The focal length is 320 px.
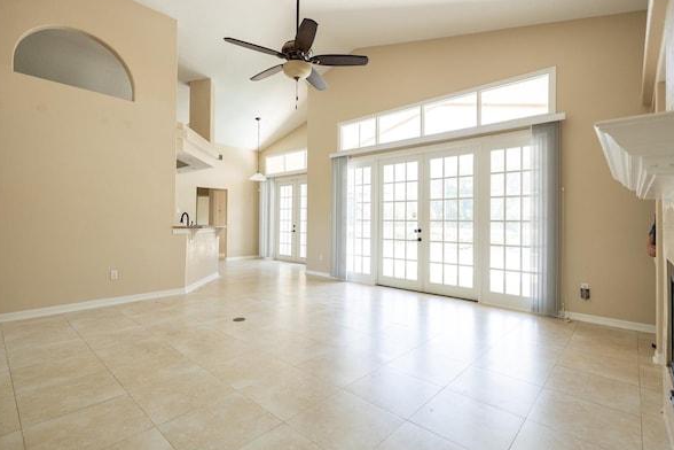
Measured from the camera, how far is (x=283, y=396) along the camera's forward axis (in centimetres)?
219

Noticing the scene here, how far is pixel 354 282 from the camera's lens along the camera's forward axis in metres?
6.24

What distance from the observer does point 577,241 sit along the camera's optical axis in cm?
397

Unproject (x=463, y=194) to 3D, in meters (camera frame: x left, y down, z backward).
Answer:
(-1.91, -0.46, -4.92)

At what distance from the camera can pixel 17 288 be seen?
379cm

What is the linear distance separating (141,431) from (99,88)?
6208mm

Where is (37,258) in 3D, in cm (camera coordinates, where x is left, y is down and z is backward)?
(366, 41, -393)

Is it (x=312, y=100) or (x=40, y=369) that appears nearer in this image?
(x=40, y=369)

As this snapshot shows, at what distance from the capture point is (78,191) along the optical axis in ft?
13.8

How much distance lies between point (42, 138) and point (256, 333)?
3.56 meters

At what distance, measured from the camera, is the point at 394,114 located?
579 centimetres

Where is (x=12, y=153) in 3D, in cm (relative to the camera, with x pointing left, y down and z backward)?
(379, -83, -375)

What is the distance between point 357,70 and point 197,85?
328cm

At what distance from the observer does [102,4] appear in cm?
432

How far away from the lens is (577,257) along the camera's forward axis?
13.0ft

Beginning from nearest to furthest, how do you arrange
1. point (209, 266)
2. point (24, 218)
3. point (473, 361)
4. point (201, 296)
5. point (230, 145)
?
1. point (473, 361)
2. point (24, 218)
3. point (201, 296)
4. point (209, 266)
5. point (230, 145)

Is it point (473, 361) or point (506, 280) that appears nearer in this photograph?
point (473, 361)

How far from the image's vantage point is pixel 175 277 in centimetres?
515

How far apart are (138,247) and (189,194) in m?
4.23

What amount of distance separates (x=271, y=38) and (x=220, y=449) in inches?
240

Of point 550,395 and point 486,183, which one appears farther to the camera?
point 486,183

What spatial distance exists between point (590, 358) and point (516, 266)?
1.69 m

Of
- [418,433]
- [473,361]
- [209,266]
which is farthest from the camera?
[209,266]
